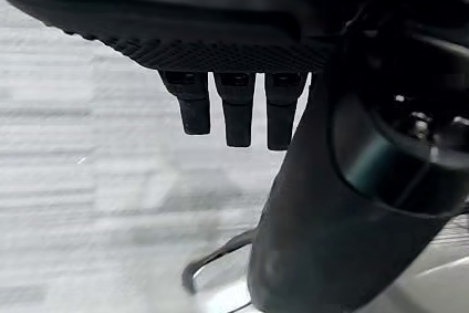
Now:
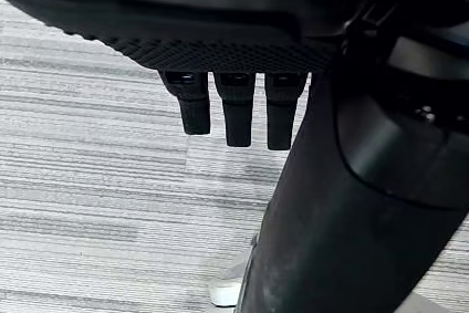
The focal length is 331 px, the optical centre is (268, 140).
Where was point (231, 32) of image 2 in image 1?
on the gripper
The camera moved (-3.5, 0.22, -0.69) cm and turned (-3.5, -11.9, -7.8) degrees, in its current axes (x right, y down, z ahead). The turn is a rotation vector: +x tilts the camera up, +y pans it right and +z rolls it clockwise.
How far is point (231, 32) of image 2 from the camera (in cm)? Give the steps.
Match in image 1: it moves with the camera, so can't triangulate
Estimated depth ≈ 6.0 cm
